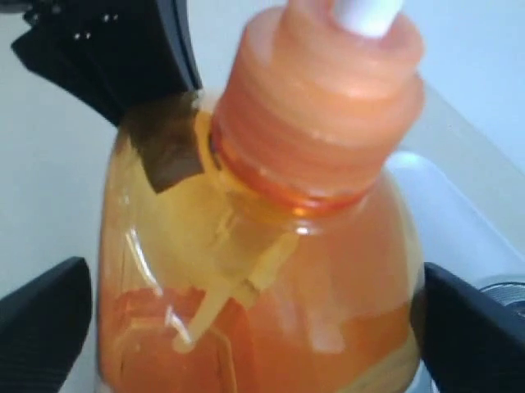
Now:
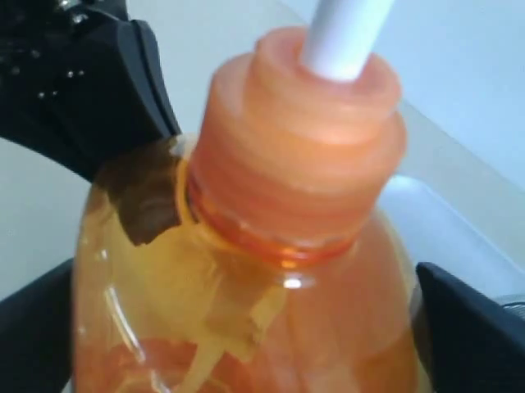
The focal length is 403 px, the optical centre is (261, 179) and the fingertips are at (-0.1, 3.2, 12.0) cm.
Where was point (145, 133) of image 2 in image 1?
[170, 85]
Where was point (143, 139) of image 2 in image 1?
[167, 90]
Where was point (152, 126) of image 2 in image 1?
[179, 77]
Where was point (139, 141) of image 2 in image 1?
[164, 91]
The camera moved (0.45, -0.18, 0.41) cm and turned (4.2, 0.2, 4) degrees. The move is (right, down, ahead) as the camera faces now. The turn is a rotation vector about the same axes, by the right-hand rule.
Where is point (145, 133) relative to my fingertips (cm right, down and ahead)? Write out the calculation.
Match in image 1: (170, 85)
Lens distortion: small
Without the rotation = (170, 85) rotated by (-4.2, -0.2, -4) degrees = (165, 122)
Parallax in x = 165 − 145 = 20 px
Pixels from centre = 165 − 261 = -96 px
Depth = (focal length × move right − pixels from centre × move ahead) / parallax = (403 × 0.45 − (-96) × 0.41) / 20 = (181.35 − (-39.36)) / 20 = 220.71 / 20 = 11.0 cm
Right of the camera = (x − centre x) × depth / focal length = (145 − 261) × 11.0 / 403 = -3.2 cm
Down from the camera = (y − centre y) × depth / focal length = (133 − 179) × 11.0 / 403 = -1.3 cm
Offset = (right, down, depth) − fingertips = (-3.2, -1.3, 11.0) − (-0.1, 3.2, 12.0) = (-3.1, -4.5, -1.0) cm
Between the fingers? no
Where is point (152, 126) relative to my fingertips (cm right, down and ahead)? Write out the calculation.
Match in image 1: (179, 77)
Lens distortion: small
Without the rotation = (179, 77) rotated by (-4.2, -0.2, -4) degrees = (173, 114)
Parallax in x = 173 − 152 = 21 px
Pixels from centre = 173 − 261 = -88 px
Depth = (focal length × move right − pixels from centre × move ahead) / parallax = (403 × 0.45 − (-88) × 0.41) / 21 = (181.35 − (-36.08)) / 21 = 217.43 / 21 = 10.4 cm
Right of the camera = (x − centre x) × depth / focal length = (152 − 261) × 10.4 / 403 = -2.8 cm
Down from the camera = (y − centre y) × depth / focal length = (126 − 179) × 10.4 / 403 = -1.4 cm
Offset = (right, down, depth) − fingertips = (-2.8, -1.4, 10.4) − (-0.1, 3.2, 12.0) = (-2.7, -4.6, -1.6) cm
Between the fingers? no
